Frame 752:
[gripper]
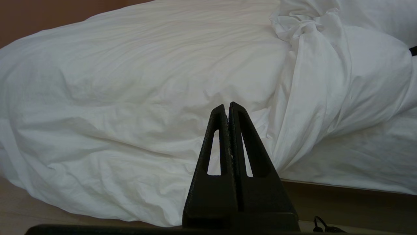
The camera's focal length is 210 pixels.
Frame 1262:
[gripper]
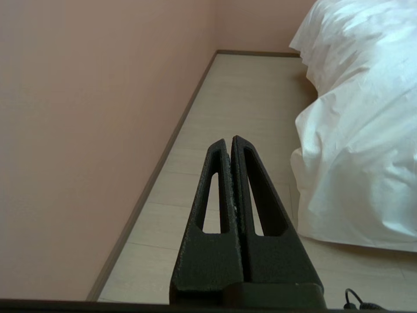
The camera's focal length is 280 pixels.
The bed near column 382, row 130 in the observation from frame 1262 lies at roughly 65.1 cm from the camera.
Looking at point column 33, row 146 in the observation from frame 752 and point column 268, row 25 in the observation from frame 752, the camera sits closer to point column 33, row 146 in the observation from frame 752.
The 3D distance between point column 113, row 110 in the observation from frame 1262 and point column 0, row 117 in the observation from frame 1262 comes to 38.9 cm.
